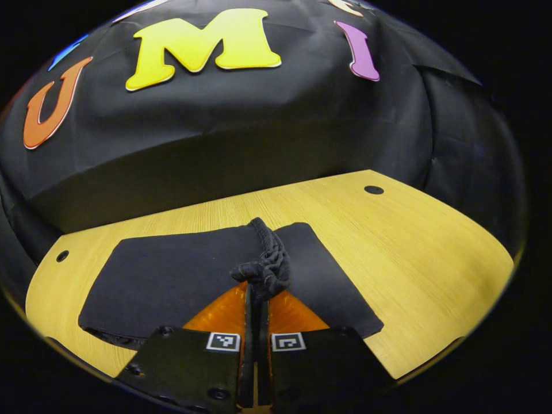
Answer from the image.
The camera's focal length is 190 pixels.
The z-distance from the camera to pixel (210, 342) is 0.059 metres.
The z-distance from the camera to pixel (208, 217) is 0.350 metres.
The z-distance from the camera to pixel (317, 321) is 0.089 metres.
